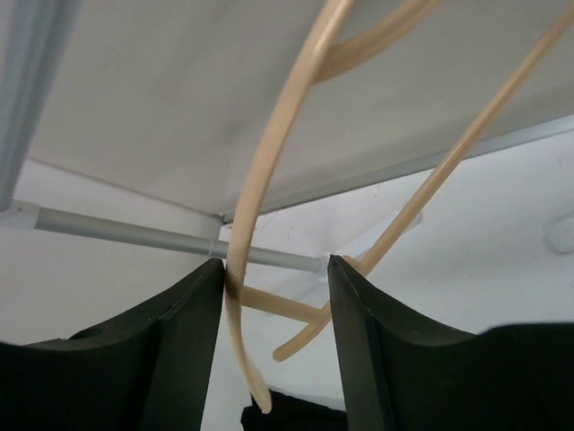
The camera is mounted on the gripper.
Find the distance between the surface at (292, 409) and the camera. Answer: 22.1 inches.
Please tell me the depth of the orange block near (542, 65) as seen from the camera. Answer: Orange block not found.
